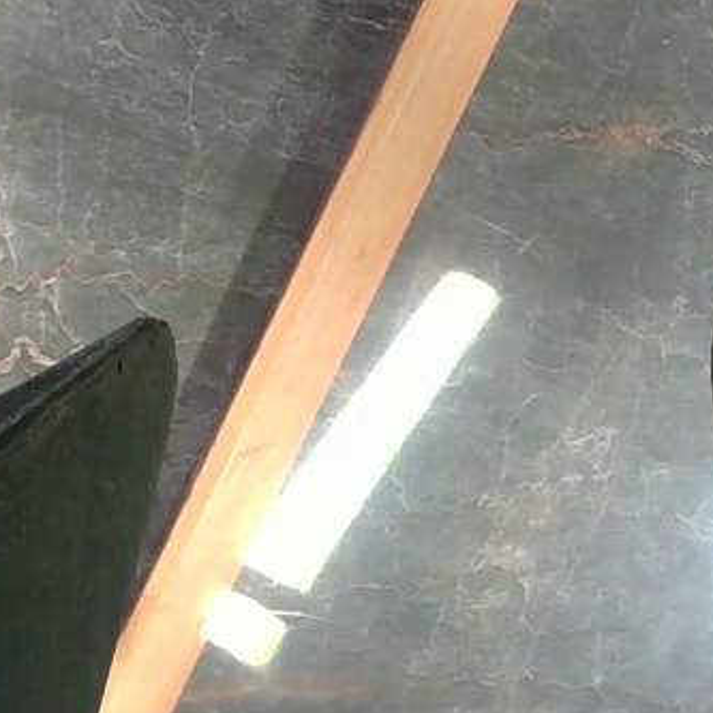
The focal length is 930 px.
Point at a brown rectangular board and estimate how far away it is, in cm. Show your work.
Position in the image: (144, 658)
Edge pixels: (330, 198), (403, 232)
Apparent size = sqrt((403 - 330)**2 + (232 - 198)**2) = 81 px
True size ~ 2.0 cm
Distance = focal length * true size / apparent size = 930 * 2.0 / 81 = 23.0 cm
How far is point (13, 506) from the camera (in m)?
0.09
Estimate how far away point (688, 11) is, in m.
0.23
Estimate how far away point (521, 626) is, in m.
0.27
